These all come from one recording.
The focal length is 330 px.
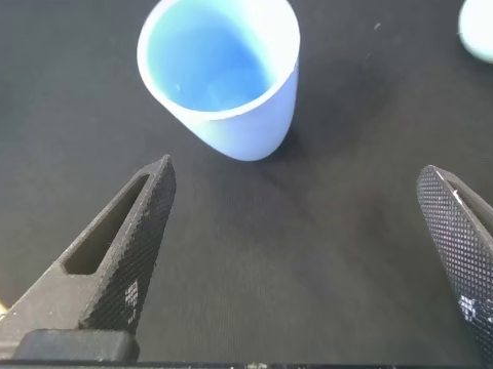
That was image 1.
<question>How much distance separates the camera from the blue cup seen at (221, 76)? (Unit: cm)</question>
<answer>23.0</answer>
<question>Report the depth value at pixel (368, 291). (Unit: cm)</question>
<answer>21.4</answer>
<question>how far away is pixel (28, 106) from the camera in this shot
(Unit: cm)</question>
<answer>30.1</answer>
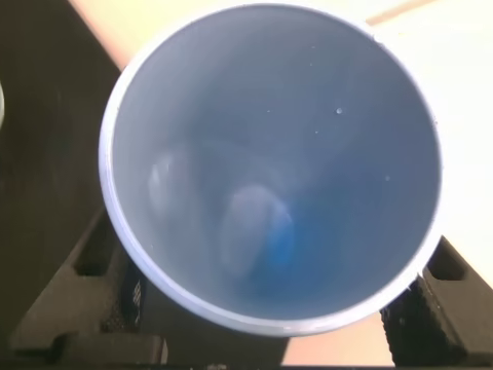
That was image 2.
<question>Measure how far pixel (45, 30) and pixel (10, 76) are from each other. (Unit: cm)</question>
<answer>5.9</answer>
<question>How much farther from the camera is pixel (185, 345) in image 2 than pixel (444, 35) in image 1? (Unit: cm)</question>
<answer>14.3</answer>
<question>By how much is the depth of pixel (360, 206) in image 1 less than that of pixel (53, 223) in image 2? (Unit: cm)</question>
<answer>6.3</answer>
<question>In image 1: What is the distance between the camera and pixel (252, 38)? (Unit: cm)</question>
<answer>19.9</answer>
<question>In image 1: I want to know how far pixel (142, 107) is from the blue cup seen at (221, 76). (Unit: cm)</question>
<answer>8.3</answer>
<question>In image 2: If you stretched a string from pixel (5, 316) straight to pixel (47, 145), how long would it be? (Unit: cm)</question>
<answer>14.7</answer>
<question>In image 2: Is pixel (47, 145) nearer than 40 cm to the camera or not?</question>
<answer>Yep</answer>
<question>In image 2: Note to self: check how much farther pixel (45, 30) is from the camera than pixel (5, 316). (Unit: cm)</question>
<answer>4.6</answer>
